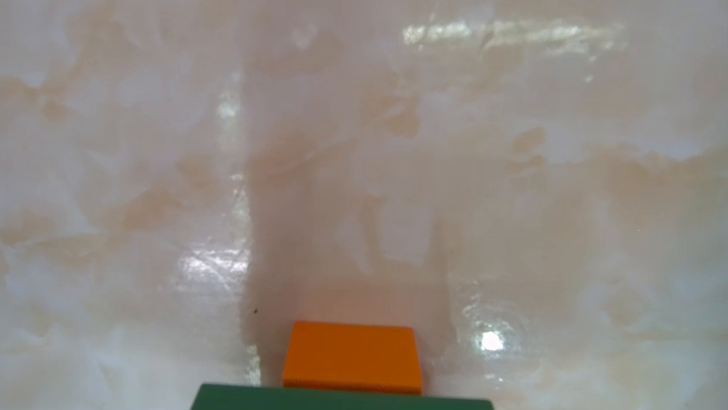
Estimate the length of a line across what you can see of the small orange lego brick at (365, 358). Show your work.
Real span ≈ 3.0 cm
Edges: (287, 354), (418, 361)
Span in the image = sqrt((418 - 287)^2 + (361 - 354)^2) = 131 px
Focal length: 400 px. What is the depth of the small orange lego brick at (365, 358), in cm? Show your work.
Depth = focal length * real span / span in the image = 400 * 3.0 / 131 = 9.2 cm
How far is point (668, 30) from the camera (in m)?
0.071
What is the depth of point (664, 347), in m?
0.099
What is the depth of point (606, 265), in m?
0.091
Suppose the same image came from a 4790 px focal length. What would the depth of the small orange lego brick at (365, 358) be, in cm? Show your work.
Depth = focal length * real span / span in the image = 4790 * 3.0 / 131 = 109.7 cm
